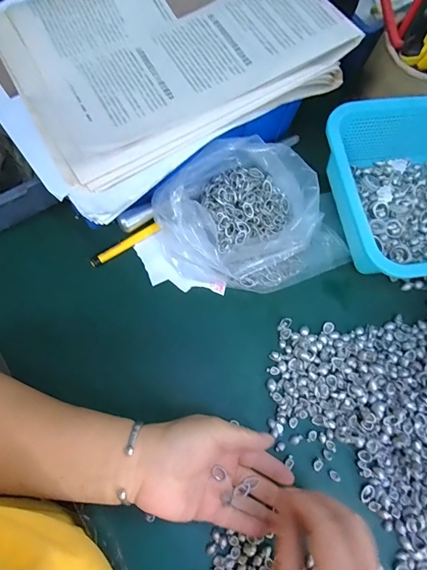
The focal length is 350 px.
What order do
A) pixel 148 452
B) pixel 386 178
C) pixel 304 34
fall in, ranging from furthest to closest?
pixel 386 178
pixel 304 34
pixel 148 452

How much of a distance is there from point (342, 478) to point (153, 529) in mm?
180

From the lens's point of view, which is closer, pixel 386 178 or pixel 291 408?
pixel 291 408

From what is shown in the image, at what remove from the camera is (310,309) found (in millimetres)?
379

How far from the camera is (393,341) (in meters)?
0.368

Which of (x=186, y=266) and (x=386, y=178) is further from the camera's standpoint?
(x=386, y=178)

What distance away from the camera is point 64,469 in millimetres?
236

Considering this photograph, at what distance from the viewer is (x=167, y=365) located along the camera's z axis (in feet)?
1.148

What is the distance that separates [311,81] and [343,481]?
370 mm

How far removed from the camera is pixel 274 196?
0.382 meters

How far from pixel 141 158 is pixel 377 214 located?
28.1 cm

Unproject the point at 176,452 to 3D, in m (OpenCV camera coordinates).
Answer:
(-0.027, 0.122, 0.247)

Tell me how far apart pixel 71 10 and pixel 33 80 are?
77 millimetres

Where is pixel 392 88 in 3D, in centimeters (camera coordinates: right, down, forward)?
(19.3, -21.1, 40.7)

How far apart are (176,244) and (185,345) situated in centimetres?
10.8

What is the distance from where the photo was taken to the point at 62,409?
0.261 m

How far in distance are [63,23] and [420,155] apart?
16.47 inches

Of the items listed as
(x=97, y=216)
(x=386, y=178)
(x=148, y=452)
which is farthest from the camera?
(x=386, y=178)

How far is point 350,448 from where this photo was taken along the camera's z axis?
336 millimetres

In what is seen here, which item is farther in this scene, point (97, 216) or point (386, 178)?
point (386, 178)

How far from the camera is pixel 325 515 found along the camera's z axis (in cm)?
23.6

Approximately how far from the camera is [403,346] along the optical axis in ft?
1.199

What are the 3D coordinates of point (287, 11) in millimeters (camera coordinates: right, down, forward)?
(65, -244, 335)
